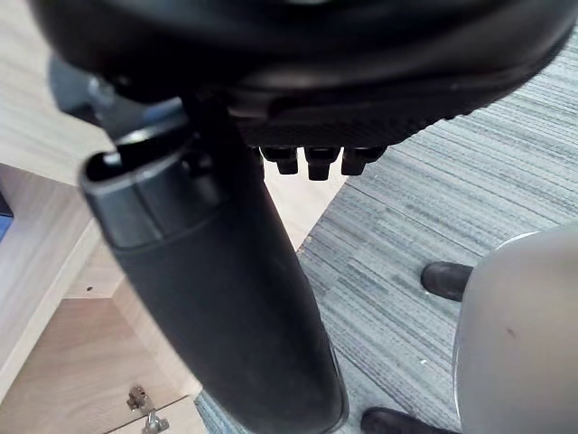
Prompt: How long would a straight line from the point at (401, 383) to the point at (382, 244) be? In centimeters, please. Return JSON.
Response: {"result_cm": 27}

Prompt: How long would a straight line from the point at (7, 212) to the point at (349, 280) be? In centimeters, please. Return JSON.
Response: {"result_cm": 56}

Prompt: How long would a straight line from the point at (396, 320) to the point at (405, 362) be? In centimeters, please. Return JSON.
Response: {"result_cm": 8}

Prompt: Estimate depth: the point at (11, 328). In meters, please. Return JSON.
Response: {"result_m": 0.27}

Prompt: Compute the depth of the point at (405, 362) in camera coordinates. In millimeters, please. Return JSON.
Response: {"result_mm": 525}

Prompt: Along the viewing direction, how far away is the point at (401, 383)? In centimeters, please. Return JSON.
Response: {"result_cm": 52}

